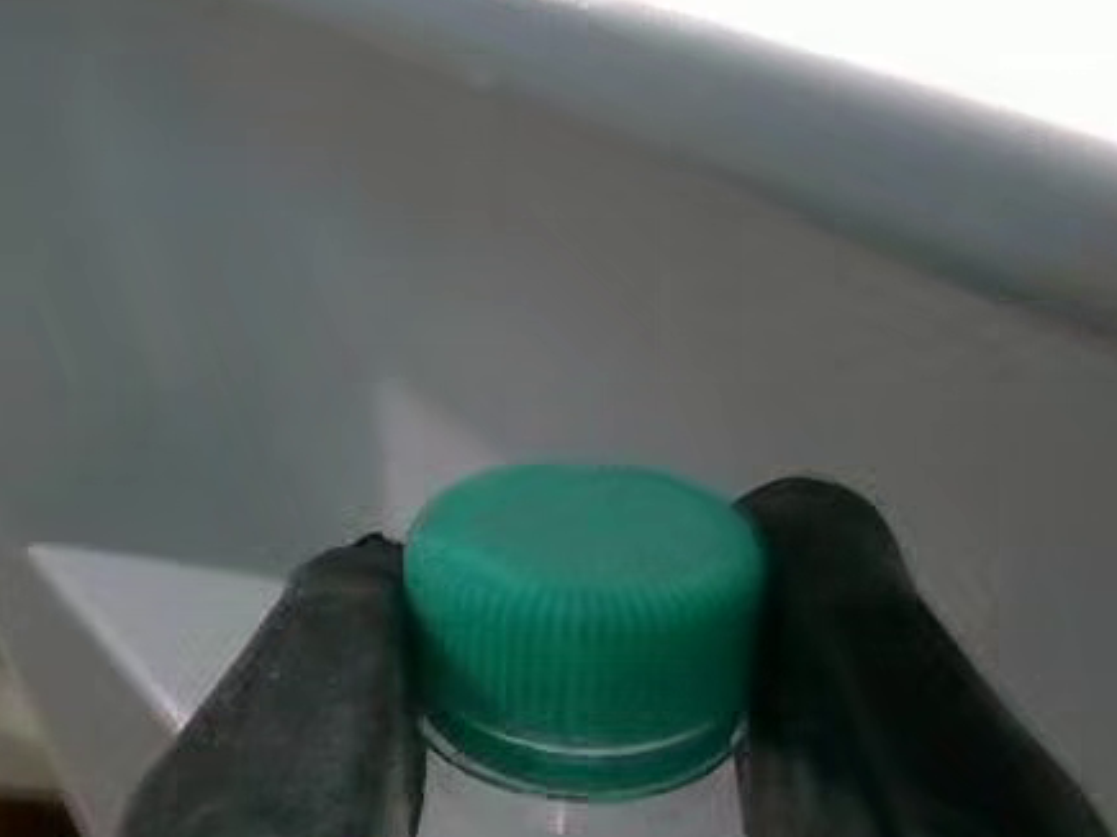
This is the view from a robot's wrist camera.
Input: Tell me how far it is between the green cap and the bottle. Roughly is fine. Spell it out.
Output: Eleven millimetres
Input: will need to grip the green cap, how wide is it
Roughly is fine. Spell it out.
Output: Twenty-six millimetres
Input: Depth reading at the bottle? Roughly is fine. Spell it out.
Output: Seventy-eight millimetres
